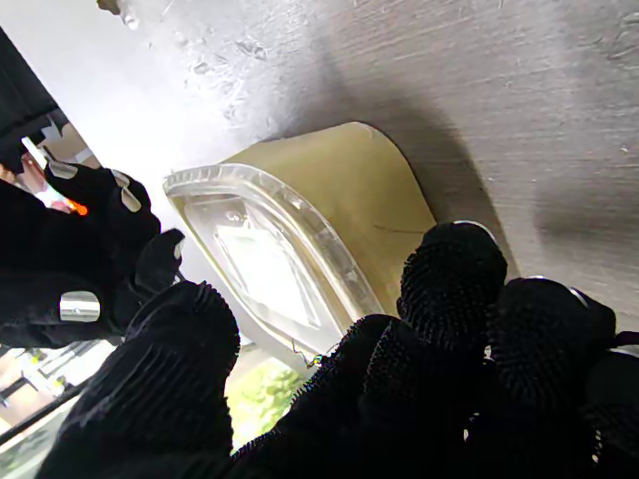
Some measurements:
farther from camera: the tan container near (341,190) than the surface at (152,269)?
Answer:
No
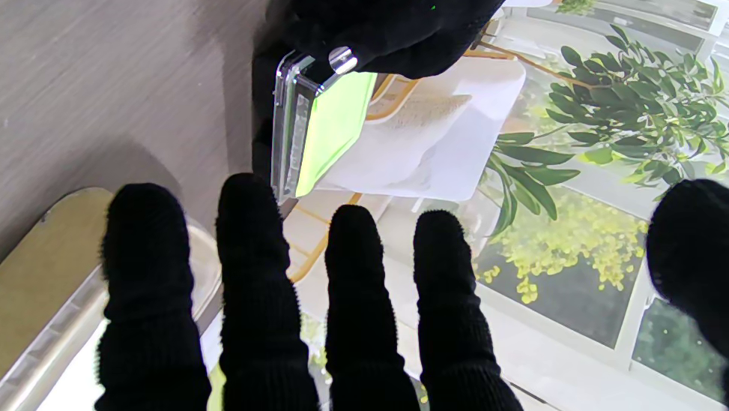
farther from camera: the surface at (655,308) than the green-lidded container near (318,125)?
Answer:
Yes
